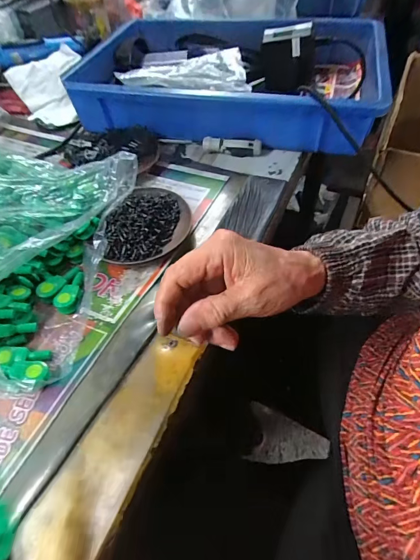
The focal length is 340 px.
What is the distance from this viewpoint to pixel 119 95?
0.458 meters

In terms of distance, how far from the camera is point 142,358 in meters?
0.283

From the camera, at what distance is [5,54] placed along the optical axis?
643 mm

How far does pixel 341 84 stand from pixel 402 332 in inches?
16.27

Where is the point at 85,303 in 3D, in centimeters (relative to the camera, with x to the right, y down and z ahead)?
(-11.8, 2.2, 32.3)

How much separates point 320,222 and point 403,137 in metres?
0.344

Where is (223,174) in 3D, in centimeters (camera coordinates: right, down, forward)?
(1.7, -13.4, 43.5)

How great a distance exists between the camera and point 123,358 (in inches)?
11.07

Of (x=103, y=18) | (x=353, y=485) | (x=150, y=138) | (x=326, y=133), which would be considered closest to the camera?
(x=353, y=485)

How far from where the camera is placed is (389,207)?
23.95 inches

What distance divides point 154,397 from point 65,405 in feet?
0.223

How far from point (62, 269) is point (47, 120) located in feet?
1.223

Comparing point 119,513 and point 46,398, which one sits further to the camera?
point 46,398

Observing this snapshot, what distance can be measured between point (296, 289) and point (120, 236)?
188 millimetres

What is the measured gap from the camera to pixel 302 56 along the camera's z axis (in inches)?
21.50

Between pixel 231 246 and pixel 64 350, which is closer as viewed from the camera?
pixel 231 246

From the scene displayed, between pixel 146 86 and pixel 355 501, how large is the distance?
1.711 feet

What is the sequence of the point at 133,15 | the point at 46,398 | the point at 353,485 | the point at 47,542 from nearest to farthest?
the point at 47,542 < the point at 46,398 < the point at 353,485 < the point at 133,15

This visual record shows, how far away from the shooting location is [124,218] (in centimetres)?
35.3

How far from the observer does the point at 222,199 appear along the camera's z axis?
0.403 metres

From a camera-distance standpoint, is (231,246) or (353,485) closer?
(231,246)

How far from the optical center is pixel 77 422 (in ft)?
0.837

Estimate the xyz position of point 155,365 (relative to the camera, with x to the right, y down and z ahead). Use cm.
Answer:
(-4.5, 7.0, 28.0)
